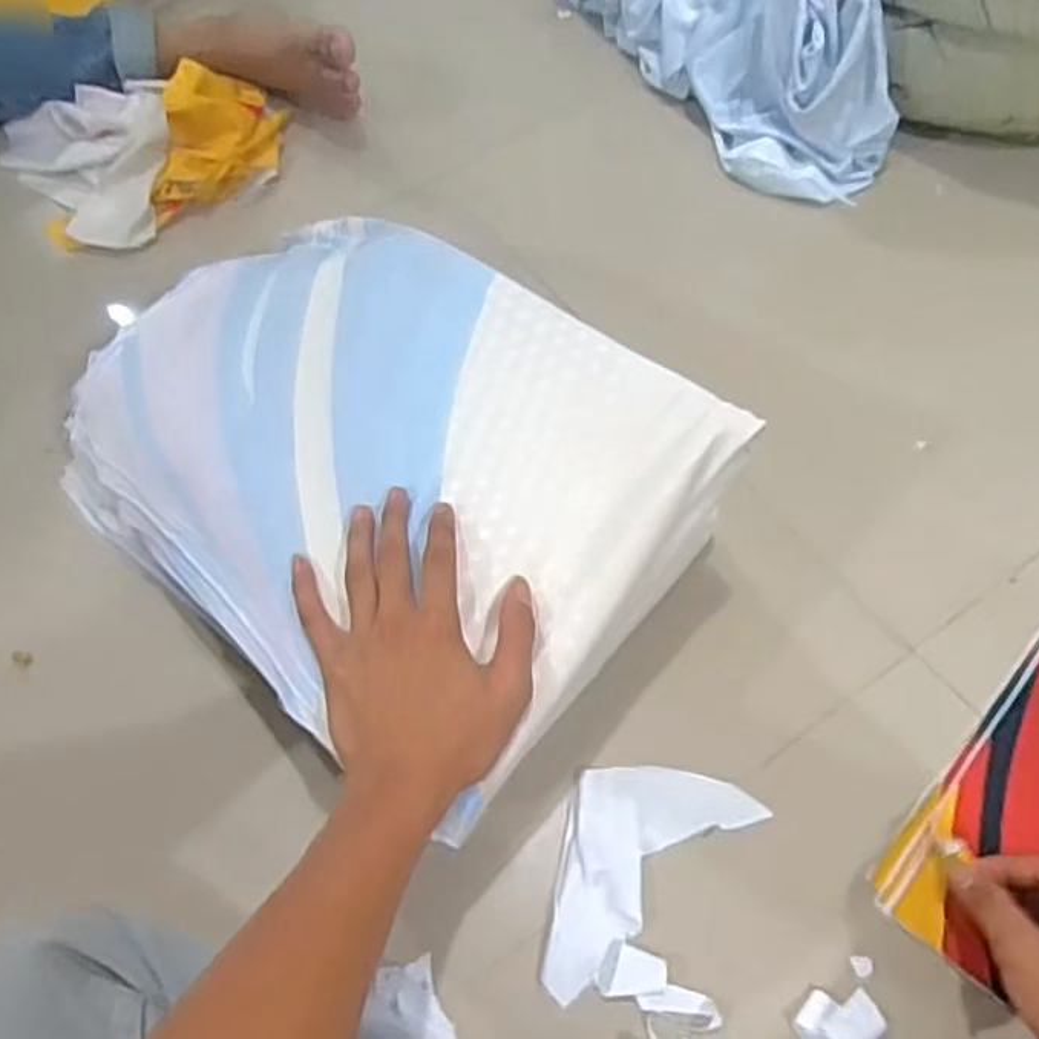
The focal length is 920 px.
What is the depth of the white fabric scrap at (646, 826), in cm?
57.4
